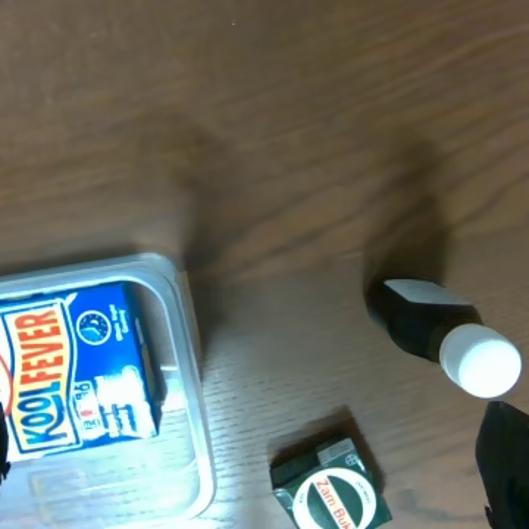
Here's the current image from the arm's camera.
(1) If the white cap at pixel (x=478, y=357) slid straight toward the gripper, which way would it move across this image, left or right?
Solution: left
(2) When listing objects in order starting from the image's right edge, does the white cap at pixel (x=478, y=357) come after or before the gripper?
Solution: before
